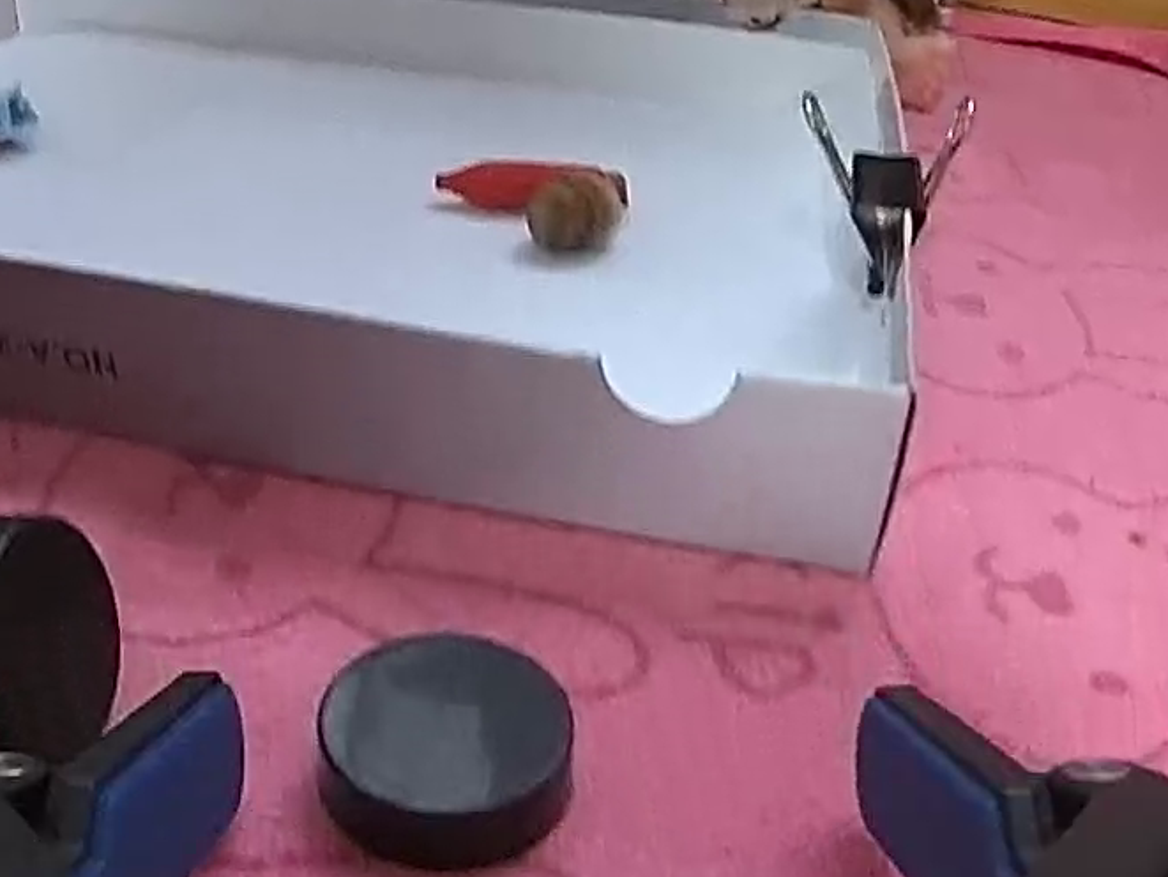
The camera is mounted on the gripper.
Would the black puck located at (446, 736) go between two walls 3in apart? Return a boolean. True
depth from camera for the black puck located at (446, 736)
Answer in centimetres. That's 16.4cm.
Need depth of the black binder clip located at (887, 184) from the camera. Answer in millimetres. Around 268mm.
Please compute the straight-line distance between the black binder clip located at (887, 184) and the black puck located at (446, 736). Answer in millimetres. approx 159mm
